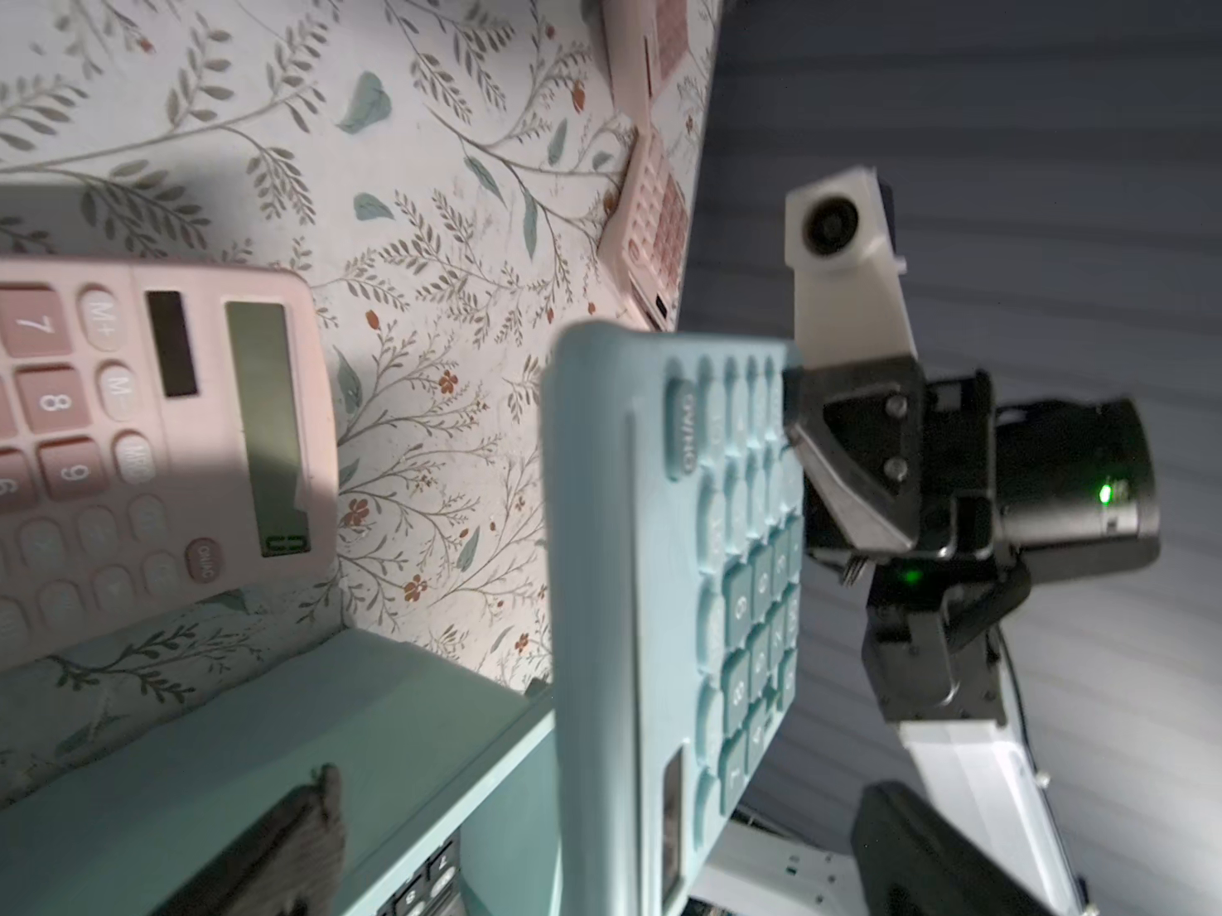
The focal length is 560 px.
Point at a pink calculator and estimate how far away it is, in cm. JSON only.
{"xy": [70, 440], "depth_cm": 17.5}
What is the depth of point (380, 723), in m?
0.238
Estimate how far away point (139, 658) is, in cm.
23.0
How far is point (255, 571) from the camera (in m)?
0.231
